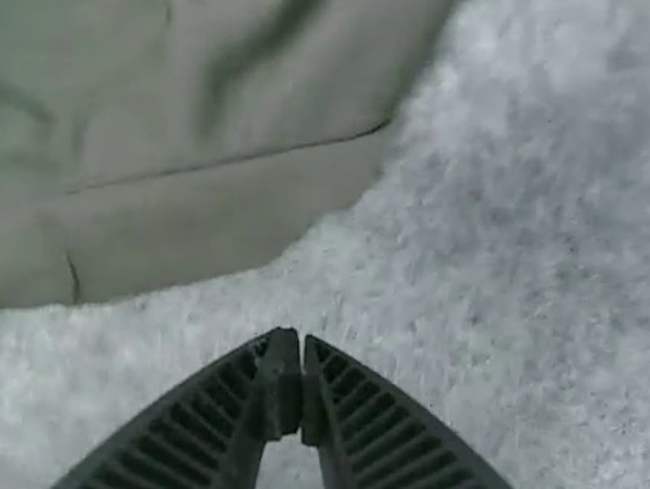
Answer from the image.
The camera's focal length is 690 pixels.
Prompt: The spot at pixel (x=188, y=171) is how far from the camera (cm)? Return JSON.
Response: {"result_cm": 19.9}

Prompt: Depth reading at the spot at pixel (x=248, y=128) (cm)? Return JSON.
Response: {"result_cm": 20.1}

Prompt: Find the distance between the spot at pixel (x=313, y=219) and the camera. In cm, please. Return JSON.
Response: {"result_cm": 20.8}

